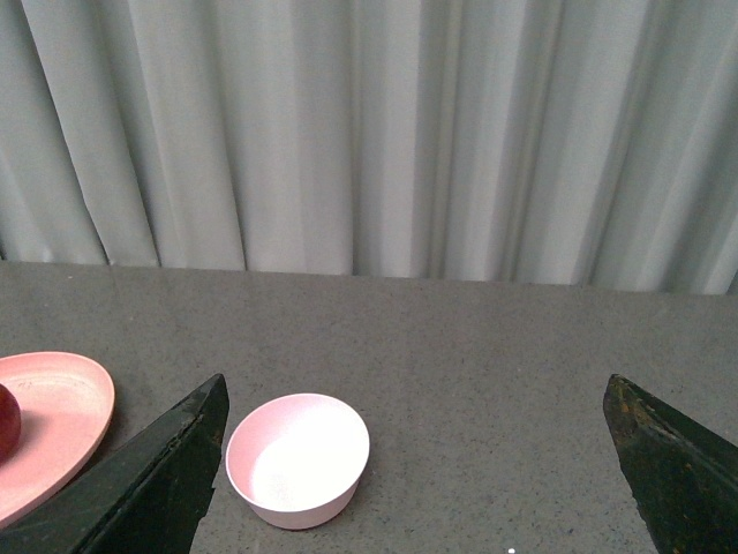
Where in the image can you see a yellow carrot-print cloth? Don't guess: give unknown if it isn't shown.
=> unknown
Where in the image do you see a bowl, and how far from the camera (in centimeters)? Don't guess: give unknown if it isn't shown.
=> 296,458, 43.2 centimeters
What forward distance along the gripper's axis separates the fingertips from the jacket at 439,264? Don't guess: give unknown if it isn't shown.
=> unknown
